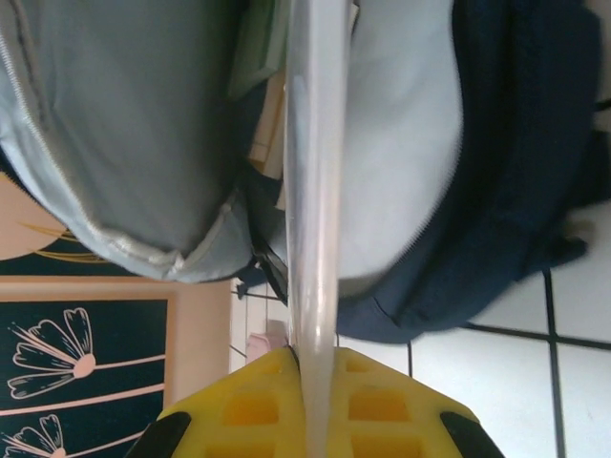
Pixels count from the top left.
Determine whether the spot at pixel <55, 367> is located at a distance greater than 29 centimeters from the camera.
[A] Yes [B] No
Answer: [A] Yes
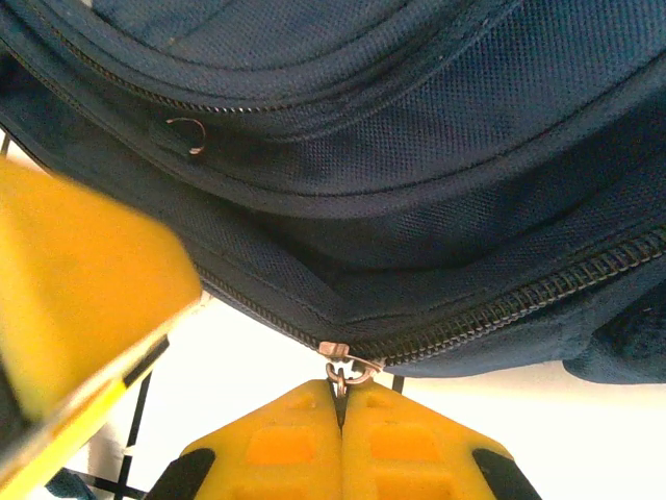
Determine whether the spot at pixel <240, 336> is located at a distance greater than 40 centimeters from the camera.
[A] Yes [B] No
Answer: [B] No
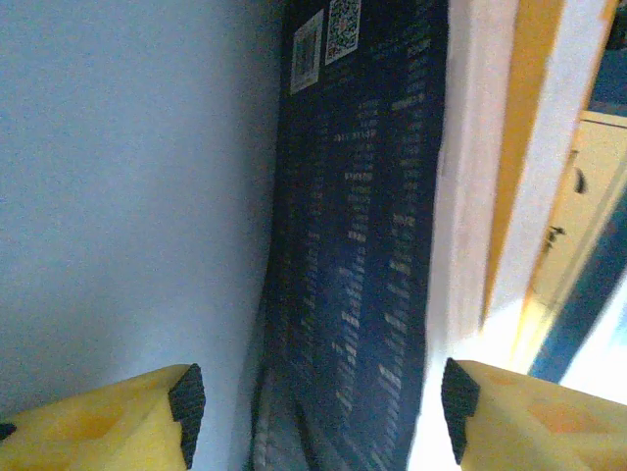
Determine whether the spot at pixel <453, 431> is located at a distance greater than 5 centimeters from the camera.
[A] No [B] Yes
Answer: [B] Yes
